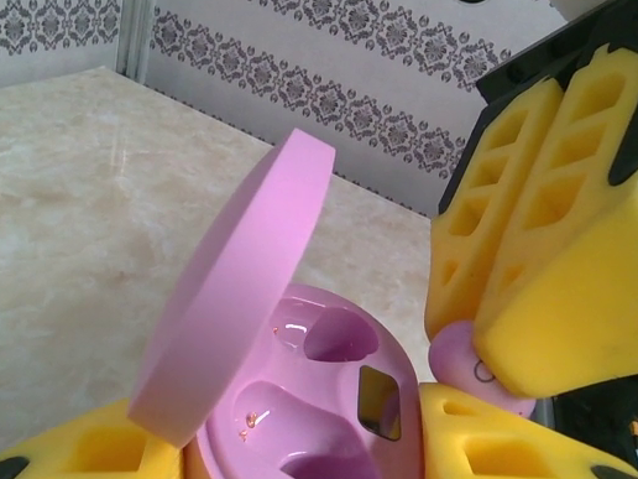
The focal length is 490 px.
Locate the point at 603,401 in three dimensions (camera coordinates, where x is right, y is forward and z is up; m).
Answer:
(0.262, 0.454, -0.149)

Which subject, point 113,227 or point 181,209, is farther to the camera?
point 181,209

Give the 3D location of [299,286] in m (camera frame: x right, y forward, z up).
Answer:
(-0.004, 0.107, -0.010)

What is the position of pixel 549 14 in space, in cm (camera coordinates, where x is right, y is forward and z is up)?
(29.3, 61.8, 28.7)

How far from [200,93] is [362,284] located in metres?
0.494

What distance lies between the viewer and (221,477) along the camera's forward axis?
6.6 centimetres

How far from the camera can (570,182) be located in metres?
0.086

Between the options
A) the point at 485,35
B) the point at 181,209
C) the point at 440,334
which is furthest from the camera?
the point at 485,35

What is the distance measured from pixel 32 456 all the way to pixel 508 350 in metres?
0.075

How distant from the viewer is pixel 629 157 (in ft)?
0.247

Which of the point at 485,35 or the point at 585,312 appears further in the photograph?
the point at 485,35

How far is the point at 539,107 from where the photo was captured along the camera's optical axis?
108 mm

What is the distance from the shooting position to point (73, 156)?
1.778 feet

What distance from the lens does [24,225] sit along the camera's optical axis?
1.400ft

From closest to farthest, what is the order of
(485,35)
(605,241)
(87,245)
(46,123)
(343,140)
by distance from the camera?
(605,241) < (87,245) < (46,123) < (485,35) < (343,140)

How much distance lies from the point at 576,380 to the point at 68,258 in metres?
0.420

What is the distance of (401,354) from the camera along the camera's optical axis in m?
0.098

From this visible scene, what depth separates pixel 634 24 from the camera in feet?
0.309

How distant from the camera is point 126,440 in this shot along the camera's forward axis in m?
0.069

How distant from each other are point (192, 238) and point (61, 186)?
0.148 m

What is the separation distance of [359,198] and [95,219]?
0.355 metres

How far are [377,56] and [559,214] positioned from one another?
2.211ft
